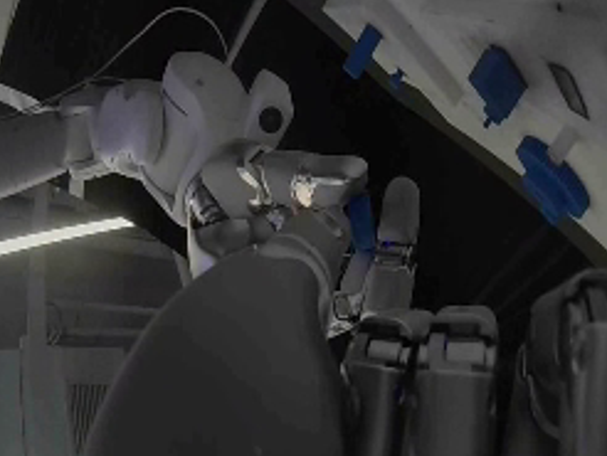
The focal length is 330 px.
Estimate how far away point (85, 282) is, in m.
2.221
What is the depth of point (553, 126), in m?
0.151
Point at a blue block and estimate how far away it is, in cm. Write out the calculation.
Location: (497, 80)
Edge pixels: (486, 48), (508, 113)
Size in the image = sqrt((508 - 486)^2 + (113 - 48)^2) = 69 px
True size: about 2.6 cm
Distance = focal length * true size / size in the image = 330 * 2.6 / 69 = 12.4 cm
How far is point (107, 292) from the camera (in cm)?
235.4
